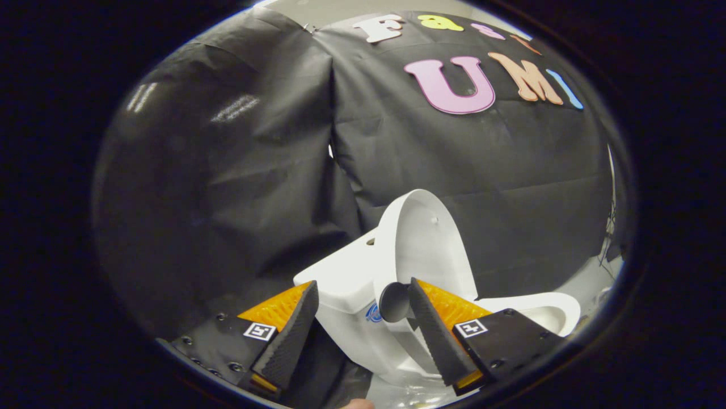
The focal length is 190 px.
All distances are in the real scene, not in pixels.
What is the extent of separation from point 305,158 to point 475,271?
0.743m

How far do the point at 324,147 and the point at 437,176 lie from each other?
377 mm

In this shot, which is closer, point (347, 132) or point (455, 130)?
point (455, 130)

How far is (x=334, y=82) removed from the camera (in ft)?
1.872

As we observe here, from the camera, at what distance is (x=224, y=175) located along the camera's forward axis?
292 millimetres

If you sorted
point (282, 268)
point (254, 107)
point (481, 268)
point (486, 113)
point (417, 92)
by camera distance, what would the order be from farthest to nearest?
point (481, 268)
point (417, 92)
point (486, 113)
point (254, 107)
point (282, 268)

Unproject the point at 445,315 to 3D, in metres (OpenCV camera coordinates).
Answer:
(0.045, 0.070, 0.086)

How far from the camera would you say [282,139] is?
41.0 cm

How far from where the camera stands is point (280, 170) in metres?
0.389

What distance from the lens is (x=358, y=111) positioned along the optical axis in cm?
59.5

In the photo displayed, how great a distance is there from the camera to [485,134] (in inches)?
18.79

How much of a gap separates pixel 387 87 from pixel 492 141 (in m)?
0.436

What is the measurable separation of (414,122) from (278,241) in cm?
57.8

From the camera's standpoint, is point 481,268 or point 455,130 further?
point 481,268

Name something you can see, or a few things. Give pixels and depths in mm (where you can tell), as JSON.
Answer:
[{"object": "person", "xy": [357, 404]}, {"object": "tank", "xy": [340, 273]}, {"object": "white toilet", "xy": [346, 307], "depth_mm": 174}, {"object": "pale floor", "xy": [592, 273]}]

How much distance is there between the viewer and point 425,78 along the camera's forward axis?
47.3 cm

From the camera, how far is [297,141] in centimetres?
44.5

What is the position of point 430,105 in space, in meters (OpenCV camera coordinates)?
(0.214, -0.420, 0.515)
